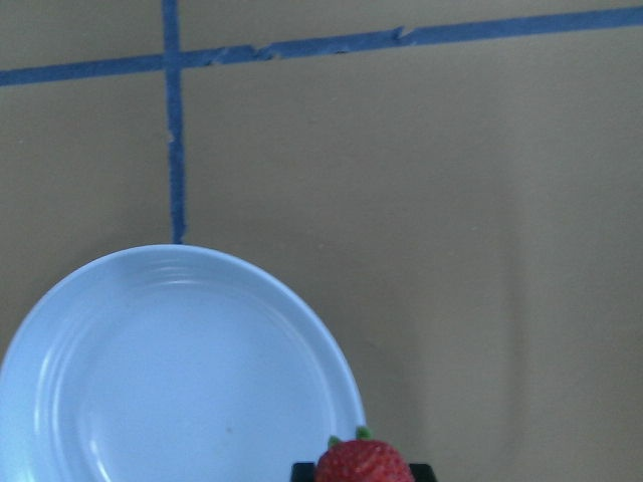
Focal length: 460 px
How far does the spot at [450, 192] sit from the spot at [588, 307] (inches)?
4
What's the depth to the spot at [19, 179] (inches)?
11
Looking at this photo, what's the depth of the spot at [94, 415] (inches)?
10
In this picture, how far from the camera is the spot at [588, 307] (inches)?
9
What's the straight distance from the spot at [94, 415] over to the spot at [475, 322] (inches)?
9
